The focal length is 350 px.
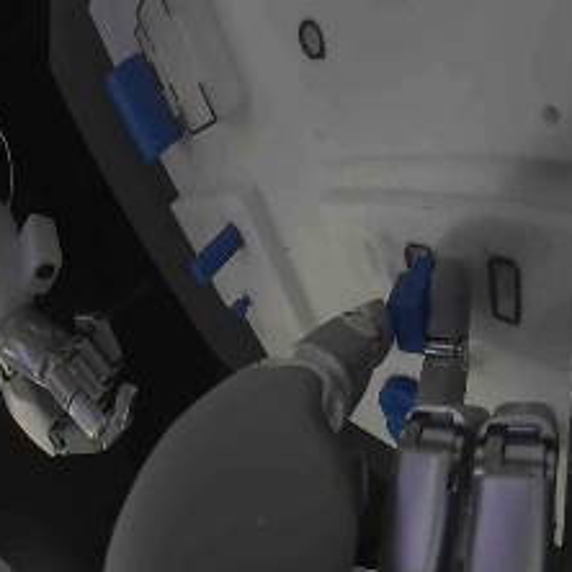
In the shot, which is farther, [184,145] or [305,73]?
[184,145]

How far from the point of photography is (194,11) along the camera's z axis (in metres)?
0.158

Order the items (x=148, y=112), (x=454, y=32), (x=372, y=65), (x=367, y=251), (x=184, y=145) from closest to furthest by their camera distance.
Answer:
1. (x=454, y=32)
2. (x=372, y=65)
3. (x=367, y=251)
4. (x=148, y=112)
5. (x=184, y=145)

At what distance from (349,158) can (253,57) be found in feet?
0.215

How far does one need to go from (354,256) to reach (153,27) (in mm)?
148

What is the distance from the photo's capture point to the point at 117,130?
1.377ft

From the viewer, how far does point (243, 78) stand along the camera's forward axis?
0.174m

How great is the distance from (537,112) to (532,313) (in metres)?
0.058

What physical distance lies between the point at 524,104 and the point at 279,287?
19.1 centimetres

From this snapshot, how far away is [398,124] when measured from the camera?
110 millimetres

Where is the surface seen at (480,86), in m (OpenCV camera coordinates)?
(0.049, -0.046, 0.081)

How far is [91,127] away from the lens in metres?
0.518

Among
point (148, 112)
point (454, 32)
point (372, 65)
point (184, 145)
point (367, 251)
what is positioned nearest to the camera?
point (454, 32)

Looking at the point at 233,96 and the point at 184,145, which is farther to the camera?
the point at 184,145

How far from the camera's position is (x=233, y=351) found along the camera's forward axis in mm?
593

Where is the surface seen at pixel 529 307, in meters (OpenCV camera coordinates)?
(0.083, 0.003, 0.101)

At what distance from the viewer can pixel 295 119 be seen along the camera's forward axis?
0.532ft

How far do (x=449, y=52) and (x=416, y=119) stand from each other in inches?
0.89

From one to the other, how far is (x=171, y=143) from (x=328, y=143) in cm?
15.7

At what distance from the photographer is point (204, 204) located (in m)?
0.270

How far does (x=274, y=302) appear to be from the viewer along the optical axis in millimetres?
273

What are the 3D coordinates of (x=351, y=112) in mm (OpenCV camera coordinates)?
(22, -52, 123)

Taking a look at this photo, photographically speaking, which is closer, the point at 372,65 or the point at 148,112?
the point at 372,65
